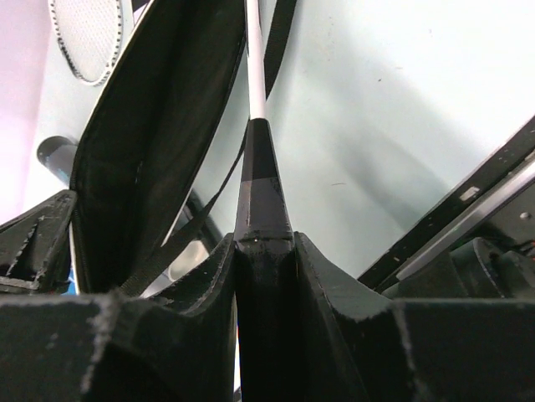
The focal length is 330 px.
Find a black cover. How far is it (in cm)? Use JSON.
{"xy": [147, 137], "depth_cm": 33.3}
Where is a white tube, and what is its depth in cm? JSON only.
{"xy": [255, 45], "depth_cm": 15.7}
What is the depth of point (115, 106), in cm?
29.8
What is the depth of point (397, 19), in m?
0.287
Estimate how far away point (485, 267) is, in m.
0.156
